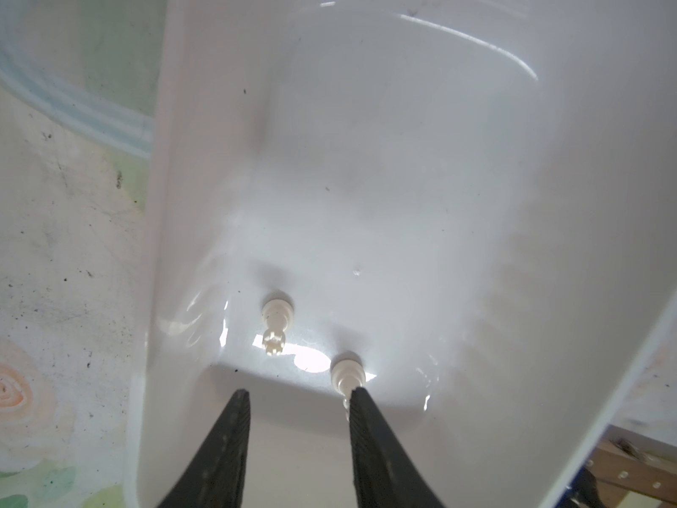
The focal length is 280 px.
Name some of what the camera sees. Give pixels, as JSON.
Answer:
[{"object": "tray", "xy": [177, 185]}]

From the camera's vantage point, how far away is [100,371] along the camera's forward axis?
0.155m

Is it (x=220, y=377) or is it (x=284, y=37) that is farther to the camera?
(x=220, y=377)

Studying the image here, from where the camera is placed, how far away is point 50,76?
0.362ft

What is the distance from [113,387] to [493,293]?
22.4 centimetres

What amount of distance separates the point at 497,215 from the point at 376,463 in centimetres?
12.8

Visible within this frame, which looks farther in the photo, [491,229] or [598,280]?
[491,229]

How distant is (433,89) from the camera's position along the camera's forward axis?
0.132 metres

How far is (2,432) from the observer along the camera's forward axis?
15.8 centimetres

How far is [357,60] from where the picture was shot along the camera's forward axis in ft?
0.405

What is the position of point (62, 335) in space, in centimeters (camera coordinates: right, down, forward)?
(-15.8, 4.4, 14.6)

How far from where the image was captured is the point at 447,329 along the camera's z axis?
0.172 metres

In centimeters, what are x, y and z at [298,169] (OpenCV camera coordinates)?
(-2.0, -3.8, 13.5)

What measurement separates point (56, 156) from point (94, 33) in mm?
56

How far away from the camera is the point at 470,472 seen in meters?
0.155

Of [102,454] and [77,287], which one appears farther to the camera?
[102,454]

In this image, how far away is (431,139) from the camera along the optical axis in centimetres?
14.0

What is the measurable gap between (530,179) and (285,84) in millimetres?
123
